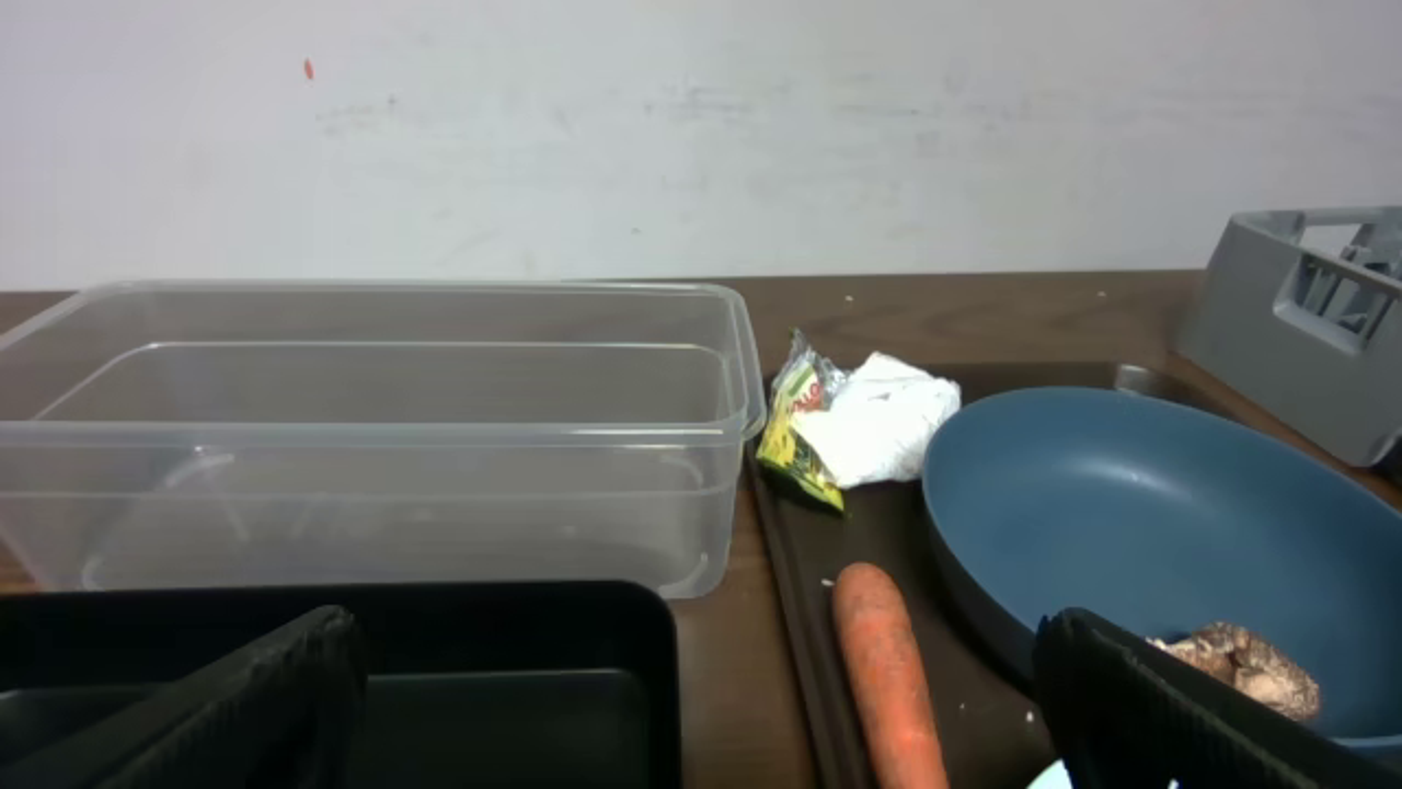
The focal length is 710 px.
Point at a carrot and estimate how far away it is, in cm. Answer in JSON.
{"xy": [883, 667], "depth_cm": 25.6}
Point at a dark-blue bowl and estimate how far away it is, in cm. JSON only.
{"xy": [1122, 507], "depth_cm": 36.6}
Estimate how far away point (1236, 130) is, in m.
0.609
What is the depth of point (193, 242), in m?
0.557
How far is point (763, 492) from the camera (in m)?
0.369
